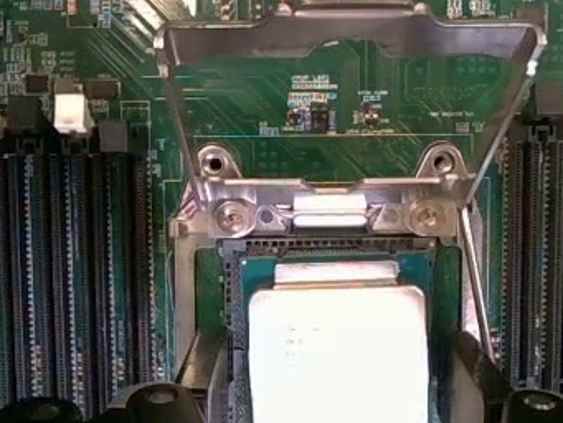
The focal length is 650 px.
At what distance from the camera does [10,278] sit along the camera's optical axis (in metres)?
0.161

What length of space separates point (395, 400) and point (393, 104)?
0.226 ft

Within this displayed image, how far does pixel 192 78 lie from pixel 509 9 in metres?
0.079

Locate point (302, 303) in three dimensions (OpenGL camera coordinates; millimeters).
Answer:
(5, -20, -146)

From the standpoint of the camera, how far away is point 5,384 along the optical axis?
16.6 centimetres

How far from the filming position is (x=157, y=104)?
15.8 cm

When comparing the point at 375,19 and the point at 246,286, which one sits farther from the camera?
the point at 246,286

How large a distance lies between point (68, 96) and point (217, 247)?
5.0 centimetres

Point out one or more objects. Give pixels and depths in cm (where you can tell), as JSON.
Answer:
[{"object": "cpu", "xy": [337, 367], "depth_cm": 14.7}, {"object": "metal retaining plate", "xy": [349, 25], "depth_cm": 9.6}, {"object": "motherboard socket", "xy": [205, 321]}]

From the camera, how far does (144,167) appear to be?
159 millimetres

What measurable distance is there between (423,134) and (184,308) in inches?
2.87

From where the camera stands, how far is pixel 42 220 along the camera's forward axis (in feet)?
0.522

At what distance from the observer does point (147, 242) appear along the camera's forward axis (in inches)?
6.36

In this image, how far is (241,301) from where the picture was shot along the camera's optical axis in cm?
15.5

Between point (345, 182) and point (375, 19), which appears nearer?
point (375, 19)

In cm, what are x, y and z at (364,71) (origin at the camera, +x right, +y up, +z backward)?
(2.0, 3.4, -15.7)

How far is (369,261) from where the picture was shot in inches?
6.07
